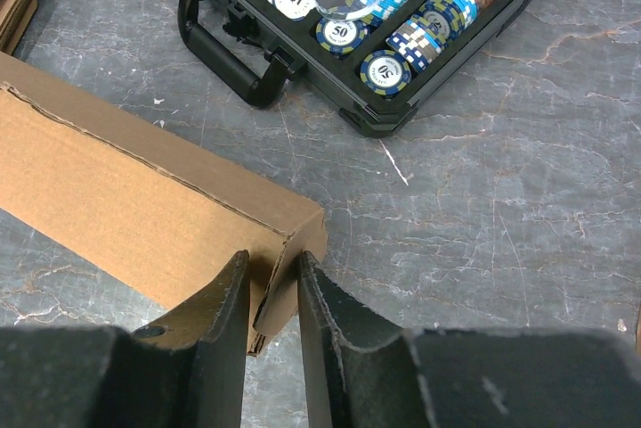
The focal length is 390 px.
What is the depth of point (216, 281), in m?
0.109
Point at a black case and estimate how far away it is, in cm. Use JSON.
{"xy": [259, 26], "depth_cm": 33.5}
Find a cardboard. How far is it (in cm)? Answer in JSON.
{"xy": [136, 198], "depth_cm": 15.8}
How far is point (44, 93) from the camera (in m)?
0.172
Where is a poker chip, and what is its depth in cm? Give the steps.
Location: (385, 71)
Opposite edges: (368, 55), (401, 88)
Size in the image = √((401 − 368)² + (88 − 55)²) = 47 px
Actual size ≈ 3.9 cm
Depth = focal length × actual size ÷ size in the image = 390 × 3.9 ÷ 47 = 32.4 cm
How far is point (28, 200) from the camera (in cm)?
17.2
